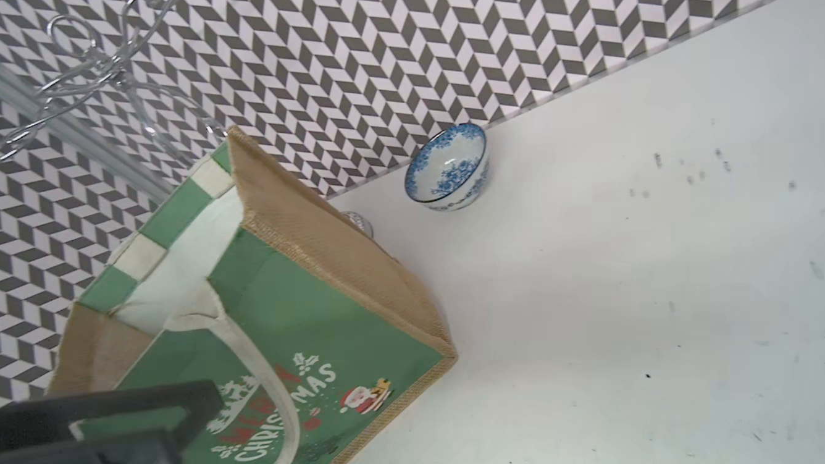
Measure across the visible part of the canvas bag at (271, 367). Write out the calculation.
True size ≈ 31.6 cm
Endpoints: (125, 243), (362, 445)
Size in the image = √((362 - 125)² + (445 - 243)²) = 311 px
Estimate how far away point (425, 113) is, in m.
0.62
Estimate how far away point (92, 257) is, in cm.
69.3
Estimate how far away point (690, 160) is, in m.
0.41
